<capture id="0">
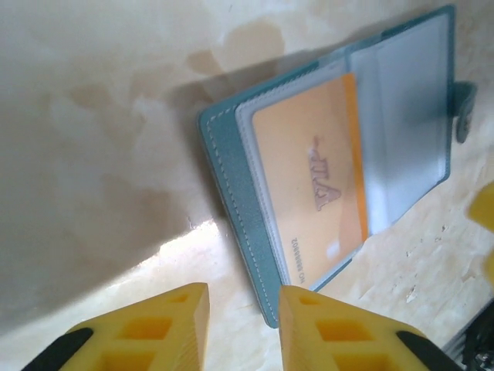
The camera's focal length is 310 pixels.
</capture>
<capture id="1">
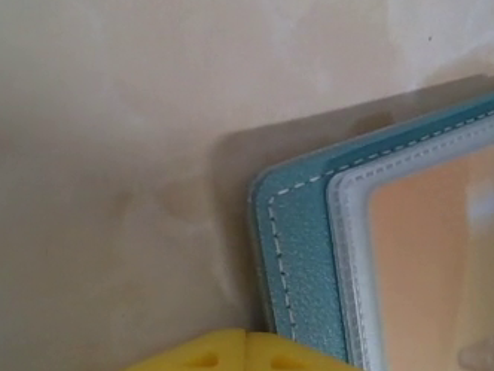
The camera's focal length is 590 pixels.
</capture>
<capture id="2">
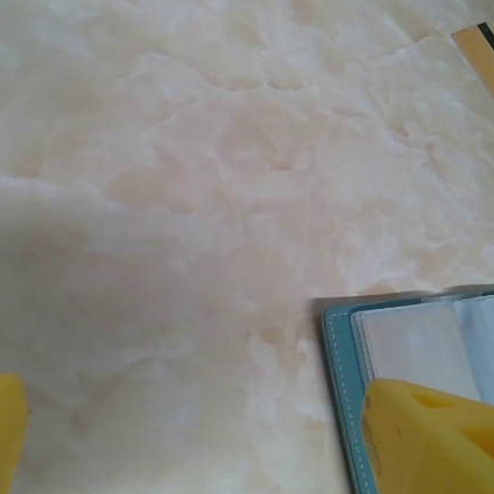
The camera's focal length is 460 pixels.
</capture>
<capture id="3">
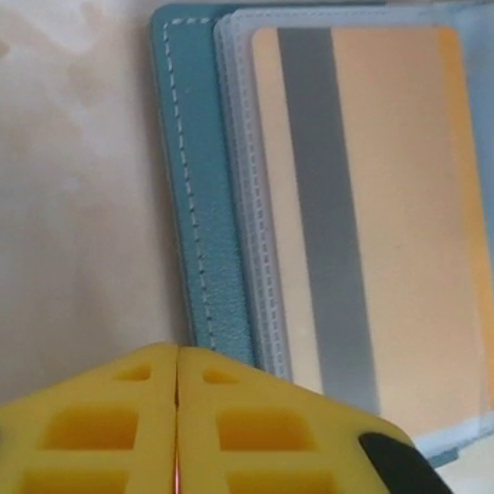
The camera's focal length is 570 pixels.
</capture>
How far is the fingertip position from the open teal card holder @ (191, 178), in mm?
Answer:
approximately 35 mm
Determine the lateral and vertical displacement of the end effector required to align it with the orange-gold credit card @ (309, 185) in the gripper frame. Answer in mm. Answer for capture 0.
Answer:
26 mm right, 18 mm up
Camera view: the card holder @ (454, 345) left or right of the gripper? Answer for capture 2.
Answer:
right
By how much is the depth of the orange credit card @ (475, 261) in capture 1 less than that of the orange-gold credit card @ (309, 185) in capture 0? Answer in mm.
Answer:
20 mm
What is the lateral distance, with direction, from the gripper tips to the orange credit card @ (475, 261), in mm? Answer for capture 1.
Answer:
41 mm right
